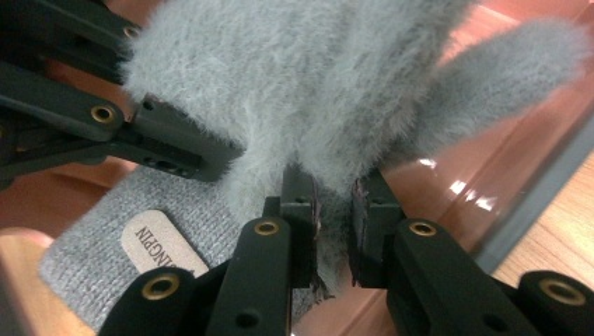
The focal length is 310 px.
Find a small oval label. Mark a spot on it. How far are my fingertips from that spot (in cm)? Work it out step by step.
Where the fingertips would meet: pixel (320, 185), depth ≈ 11.2 cm
Small oval label: pixel (160, 247), depth ≈ 10.8 cm
Forward = object depth - fingertip depth = 10.8 - 11.2 = -0.4 cm
Right of the fingertips ≈ -5.7 cm
Down from the fingertips ≈ 2.2 cm
Total distance = √(forward² + right² + down²) = √((-0.4)² + (-5.7)² + 2.2²) = 6.1 cm
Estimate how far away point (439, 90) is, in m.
0.09
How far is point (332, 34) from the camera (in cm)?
7.9
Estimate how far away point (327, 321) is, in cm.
14.6
